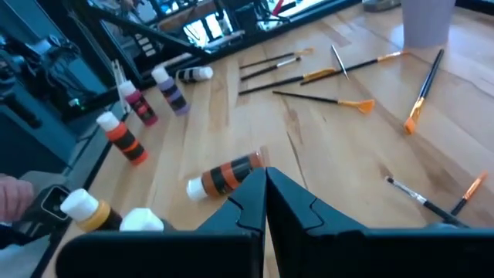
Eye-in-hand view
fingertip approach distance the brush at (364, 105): 0.24 meters.
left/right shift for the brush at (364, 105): Right 0.15 meters.
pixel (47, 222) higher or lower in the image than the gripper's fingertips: Lower.
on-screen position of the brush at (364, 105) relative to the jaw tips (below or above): Above.
